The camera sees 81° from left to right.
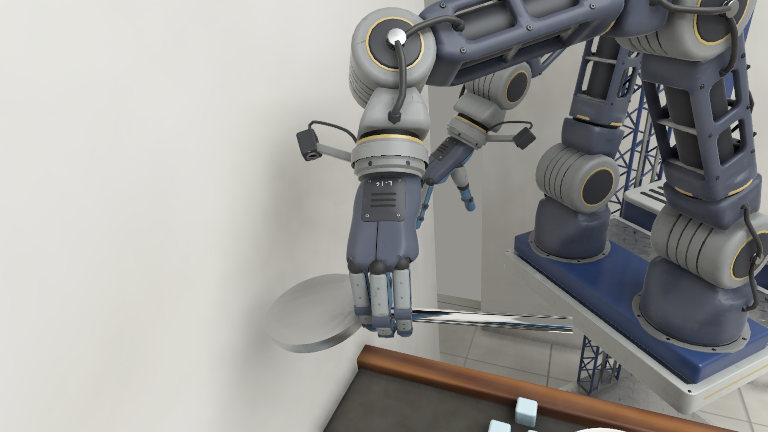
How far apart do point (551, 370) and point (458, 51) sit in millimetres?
1700

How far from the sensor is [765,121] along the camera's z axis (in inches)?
49.69

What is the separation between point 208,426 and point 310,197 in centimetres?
27.8

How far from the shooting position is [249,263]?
1.570 feet

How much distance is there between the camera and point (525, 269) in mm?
958

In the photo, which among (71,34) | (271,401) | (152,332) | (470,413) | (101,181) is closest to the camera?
(71,34)

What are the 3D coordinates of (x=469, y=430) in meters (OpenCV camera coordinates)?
(0.123, 0.309, 0.650)

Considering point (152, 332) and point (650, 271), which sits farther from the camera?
point (650, 271)

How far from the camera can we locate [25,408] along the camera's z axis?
28.8 centimetres

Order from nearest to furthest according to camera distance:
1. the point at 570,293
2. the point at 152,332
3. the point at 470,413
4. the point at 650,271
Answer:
the point at 152,332 < the point at 470,413 < the point at 650,271 < the point at 570,293

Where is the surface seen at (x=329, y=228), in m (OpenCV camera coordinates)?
(-0.076, 0.018, 0.632)

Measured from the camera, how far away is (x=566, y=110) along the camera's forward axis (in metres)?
1.448

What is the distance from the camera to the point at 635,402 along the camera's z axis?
4.639 feet

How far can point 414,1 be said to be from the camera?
0.841 metres

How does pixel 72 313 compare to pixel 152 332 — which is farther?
pixel 152 332

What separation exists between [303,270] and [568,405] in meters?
0.428

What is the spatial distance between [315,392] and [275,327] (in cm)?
28.9

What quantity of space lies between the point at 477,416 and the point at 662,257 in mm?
388

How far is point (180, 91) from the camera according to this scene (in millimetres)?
373

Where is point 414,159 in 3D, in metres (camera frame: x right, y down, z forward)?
(0.024, -0.045, 0.362)

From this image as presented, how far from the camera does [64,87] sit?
28.9 centimetres

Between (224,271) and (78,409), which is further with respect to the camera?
(224,271)

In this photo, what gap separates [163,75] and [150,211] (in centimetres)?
10.8
